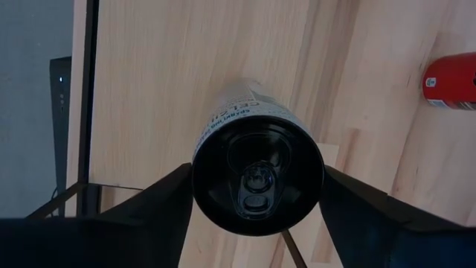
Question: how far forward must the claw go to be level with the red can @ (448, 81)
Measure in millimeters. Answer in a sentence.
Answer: Moving straight along its axis, the tool tip reaches the level of the red can @ (448, 81) after 179 millimeters.

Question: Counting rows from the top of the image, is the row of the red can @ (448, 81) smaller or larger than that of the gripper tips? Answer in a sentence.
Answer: The row number is smaller for the red can @ (448, 81).

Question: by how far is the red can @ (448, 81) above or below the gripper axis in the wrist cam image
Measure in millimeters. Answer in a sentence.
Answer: The TCP, moving up or down in the tool frame to center on the red can @ (448, 81), needs to go 22 millimeters up.

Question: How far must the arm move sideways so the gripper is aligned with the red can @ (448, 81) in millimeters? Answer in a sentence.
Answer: Lining my fingers up with the red can @ (448, 81) takes a sideways move of 226 millimeters to the right.

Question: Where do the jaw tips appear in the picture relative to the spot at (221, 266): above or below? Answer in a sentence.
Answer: In the picture, the jaw tips are above the spot at (221, 266).

